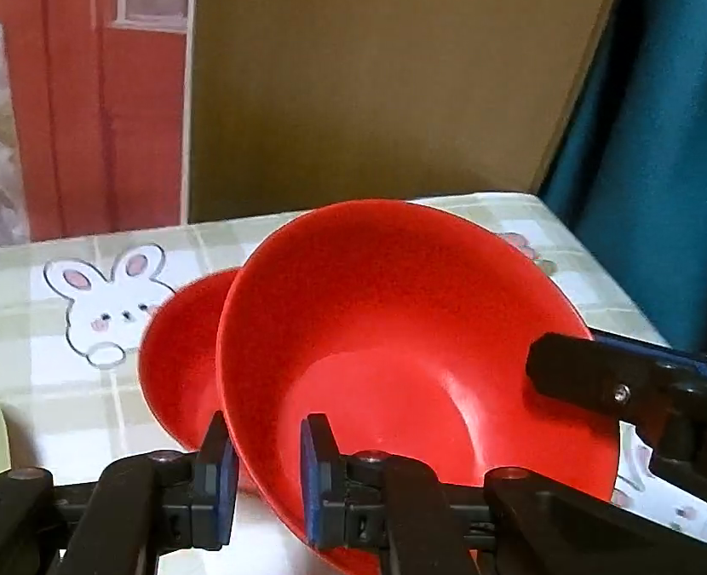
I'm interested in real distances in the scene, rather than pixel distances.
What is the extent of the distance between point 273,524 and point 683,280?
16.10 inches

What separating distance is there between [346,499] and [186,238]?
0.302 m

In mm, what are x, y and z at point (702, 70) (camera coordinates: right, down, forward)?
(267, -157, 406)

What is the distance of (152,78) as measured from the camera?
12.92 inches

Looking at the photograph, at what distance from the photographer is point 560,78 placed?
0.445 metres

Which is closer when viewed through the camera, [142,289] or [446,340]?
[446,340]

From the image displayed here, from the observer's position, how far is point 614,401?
0.162 meters

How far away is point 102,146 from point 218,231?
0.090 metres

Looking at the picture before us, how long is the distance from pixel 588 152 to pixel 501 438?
1.235 ft

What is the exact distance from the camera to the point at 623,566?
0.066 m

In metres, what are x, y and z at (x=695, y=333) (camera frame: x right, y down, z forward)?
(0.304, 0.042, 0.504)

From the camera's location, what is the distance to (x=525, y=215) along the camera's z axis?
472mm

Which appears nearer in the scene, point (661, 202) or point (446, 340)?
point (446, 340)

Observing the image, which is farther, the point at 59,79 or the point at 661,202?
the point at 661,202

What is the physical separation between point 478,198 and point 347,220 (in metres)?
0.319

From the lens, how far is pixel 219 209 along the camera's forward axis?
1.381 ft

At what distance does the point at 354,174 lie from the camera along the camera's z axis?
0.445 meters

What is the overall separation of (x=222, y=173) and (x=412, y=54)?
0.145m

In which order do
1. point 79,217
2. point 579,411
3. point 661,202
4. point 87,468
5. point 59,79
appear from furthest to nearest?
point 661,202
point 79,217
point 59,79
point 87,468
point 579,411

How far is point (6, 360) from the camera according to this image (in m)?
0.278

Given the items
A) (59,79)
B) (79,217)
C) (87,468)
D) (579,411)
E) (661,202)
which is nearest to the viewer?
(579,411)

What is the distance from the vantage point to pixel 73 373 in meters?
0.283

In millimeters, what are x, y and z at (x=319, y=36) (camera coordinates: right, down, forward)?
(-18, -147, 354)
